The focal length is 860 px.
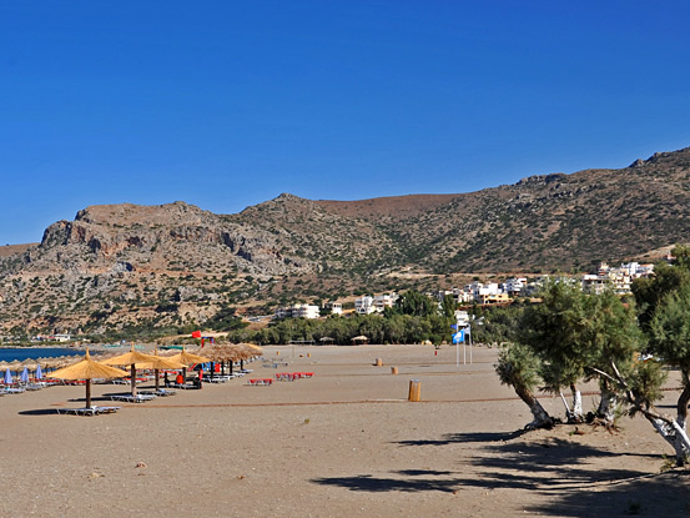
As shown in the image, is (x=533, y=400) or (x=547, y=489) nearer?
(x=547, y=489)

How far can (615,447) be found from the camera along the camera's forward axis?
551 inches

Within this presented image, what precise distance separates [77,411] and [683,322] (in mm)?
17317

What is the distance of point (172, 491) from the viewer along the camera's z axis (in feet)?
36.3

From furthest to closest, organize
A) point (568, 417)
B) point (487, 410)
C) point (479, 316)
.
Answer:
point (479, 316) > point (487, 410) > point (568, 417)

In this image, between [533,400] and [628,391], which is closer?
[628,391]

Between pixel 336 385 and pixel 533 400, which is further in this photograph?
pixel 336 385

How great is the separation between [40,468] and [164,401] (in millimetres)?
14228

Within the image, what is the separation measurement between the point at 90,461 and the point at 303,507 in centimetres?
566

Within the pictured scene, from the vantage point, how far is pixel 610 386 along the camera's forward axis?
511 inches

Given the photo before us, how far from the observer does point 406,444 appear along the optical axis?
15.3m

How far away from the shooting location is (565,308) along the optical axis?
10.4m

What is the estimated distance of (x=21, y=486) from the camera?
38.0 ft

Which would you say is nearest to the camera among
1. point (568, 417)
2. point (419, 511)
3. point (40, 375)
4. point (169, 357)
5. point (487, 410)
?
point (419, 511)

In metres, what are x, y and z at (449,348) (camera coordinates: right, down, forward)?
(8.50, 7.45, 73.09)

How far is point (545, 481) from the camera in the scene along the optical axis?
11463 millimetres

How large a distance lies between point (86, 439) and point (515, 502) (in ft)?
33.5

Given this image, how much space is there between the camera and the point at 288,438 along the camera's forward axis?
16.5 m

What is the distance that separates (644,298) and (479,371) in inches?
1106

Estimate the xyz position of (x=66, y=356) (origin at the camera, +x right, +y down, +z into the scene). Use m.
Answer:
(-25.18, 8.86, 75.67)

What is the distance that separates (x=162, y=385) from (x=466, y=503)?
27.8 meters

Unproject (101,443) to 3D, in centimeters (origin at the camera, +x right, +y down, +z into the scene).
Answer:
(-479, 365, 1655)

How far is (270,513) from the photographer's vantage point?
31.5 ft
